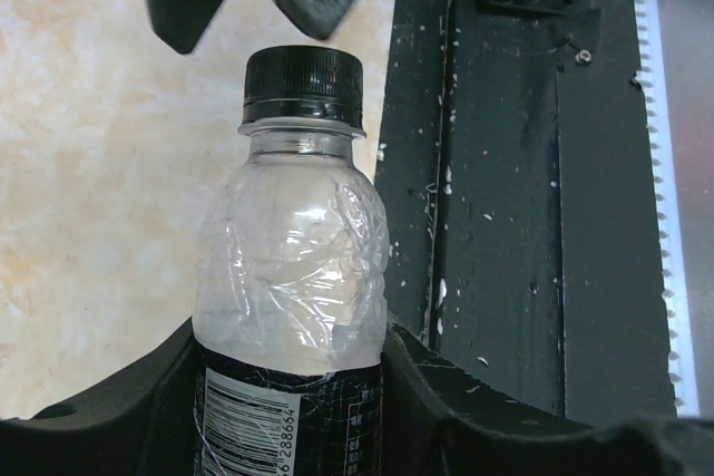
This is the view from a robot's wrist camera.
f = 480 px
> Which 3D move takes the black cap @ (x=303, y=78) to the bottle @ (x=290, y=307), stated as camera left/right, up/down and forward/back distances? Give it in m. Positive means right and down and forward. Format: JSON
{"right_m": -0.003, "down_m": 0.050, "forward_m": -0.006}
> if the fingers only open to 0.03 m, is the black cap @ (x=303, y=78) narrow enough for them? Format: JSON
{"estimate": true}
